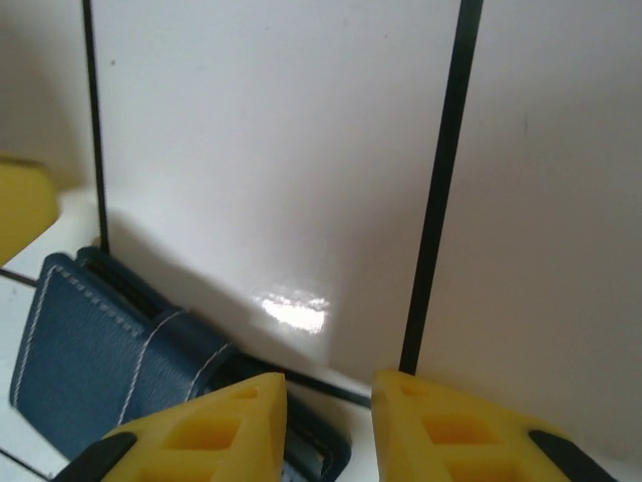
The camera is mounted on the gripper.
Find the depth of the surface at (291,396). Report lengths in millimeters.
109 mm.
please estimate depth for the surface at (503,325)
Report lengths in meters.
0.083 m.
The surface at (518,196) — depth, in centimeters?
7.6 cm.
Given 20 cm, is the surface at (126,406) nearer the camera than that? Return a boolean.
True
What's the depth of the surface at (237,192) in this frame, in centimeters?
10.1 cm.
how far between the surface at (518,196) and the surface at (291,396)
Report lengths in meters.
0.076 m.
